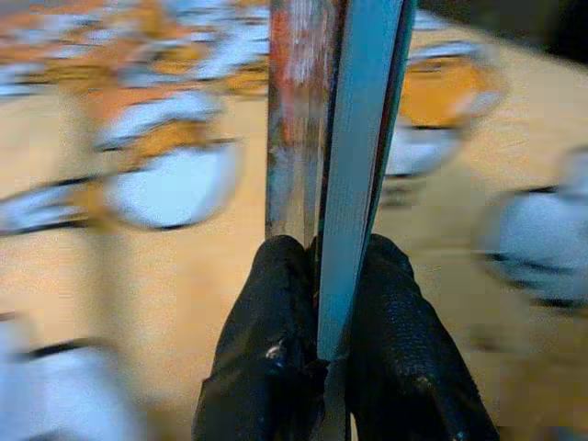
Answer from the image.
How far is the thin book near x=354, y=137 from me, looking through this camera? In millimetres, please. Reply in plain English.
About 61 millimetres.

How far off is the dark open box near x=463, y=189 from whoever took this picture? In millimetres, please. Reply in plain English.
I can't tell, because I don't see any dark open box.

